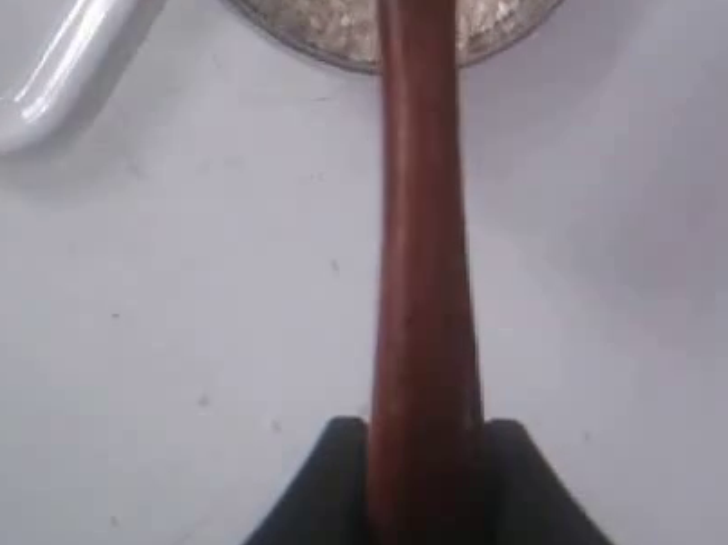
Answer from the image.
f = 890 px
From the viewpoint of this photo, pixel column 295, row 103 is 34 cm away.
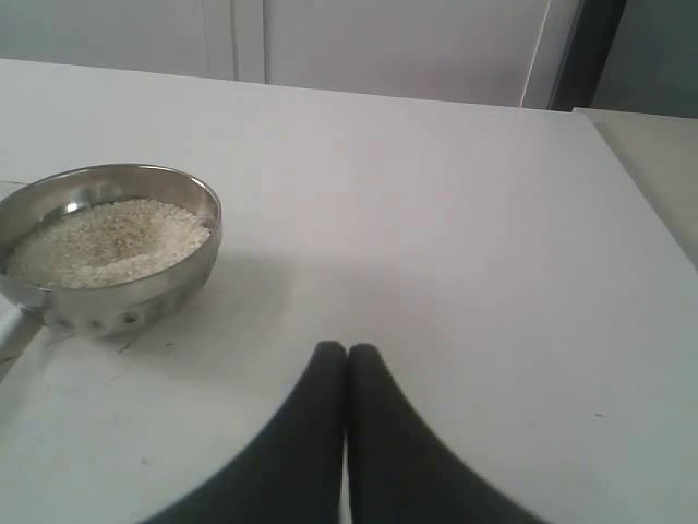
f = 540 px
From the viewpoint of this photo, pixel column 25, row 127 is 63 cm away.
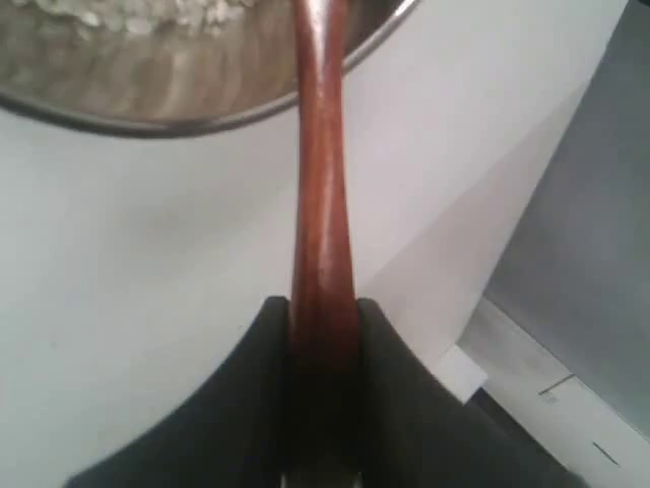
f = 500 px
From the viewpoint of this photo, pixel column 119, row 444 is 31 cm away.
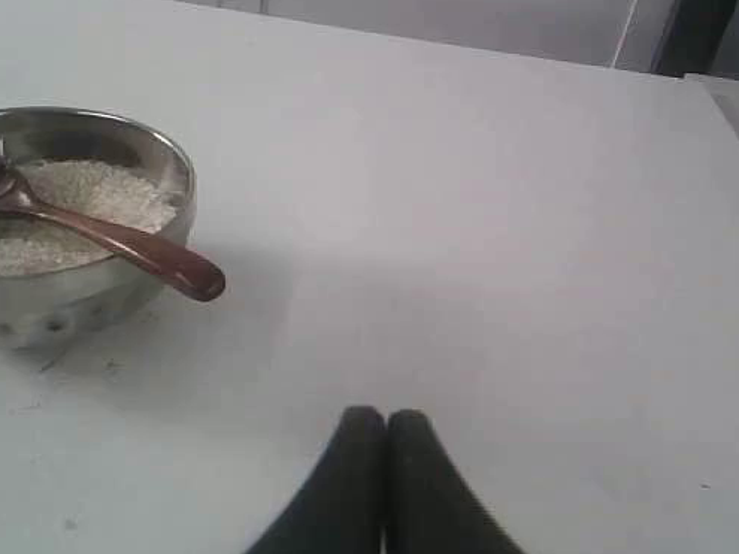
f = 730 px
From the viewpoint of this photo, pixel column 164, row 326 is 38 cm away.
